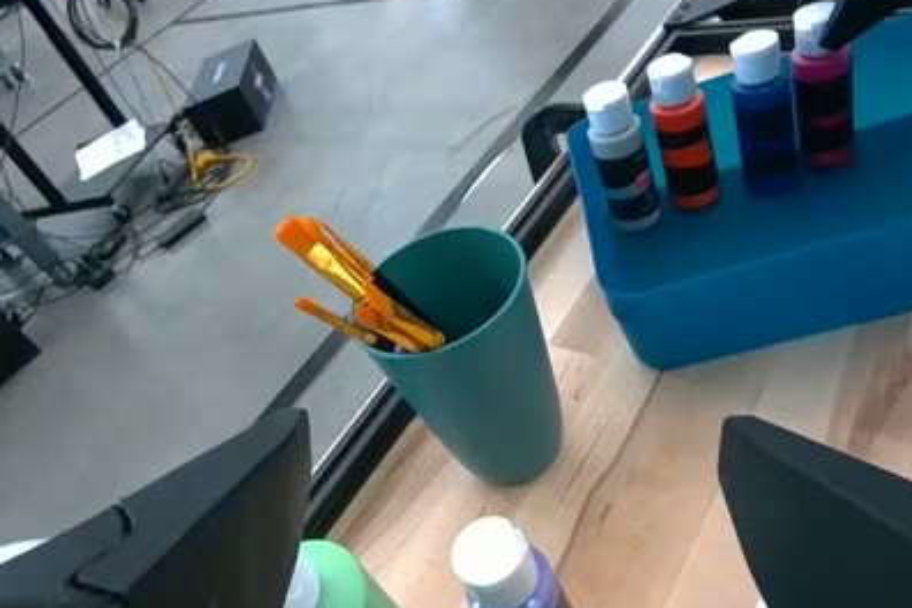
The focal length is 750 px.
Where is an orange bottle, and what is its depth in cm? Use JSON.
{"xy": [680, 107], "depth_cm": 45.6}
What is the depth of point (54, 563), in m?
0.063
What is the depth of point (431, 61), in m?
2.971
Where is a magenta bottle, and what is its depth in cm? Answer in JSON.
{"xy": [818, 65], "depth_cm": 43.9}
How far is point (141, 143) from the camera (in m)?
3.078
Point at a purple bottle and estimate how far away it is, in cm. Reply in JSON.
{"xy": [517, 597], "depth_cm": 26.0}
